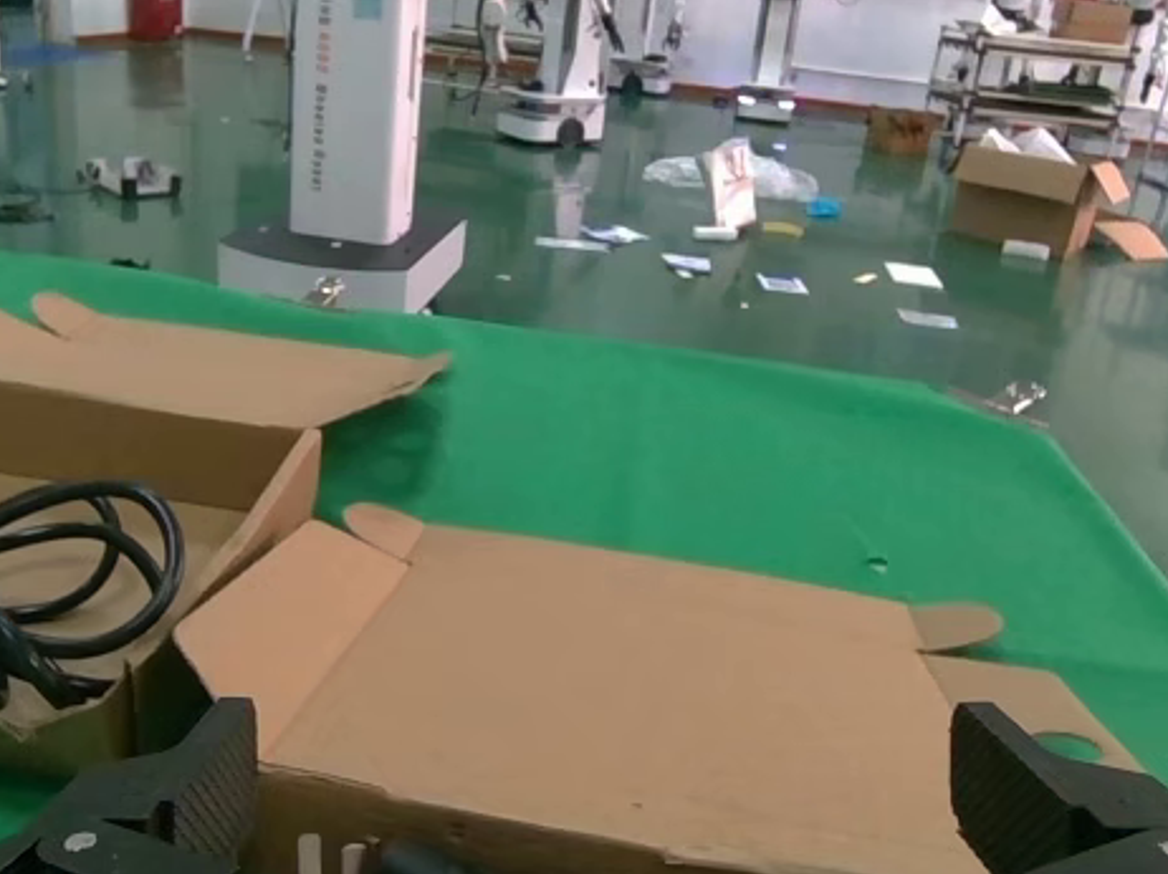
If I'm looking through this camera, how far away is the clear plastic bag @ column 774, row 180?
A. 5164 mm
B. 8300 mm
A
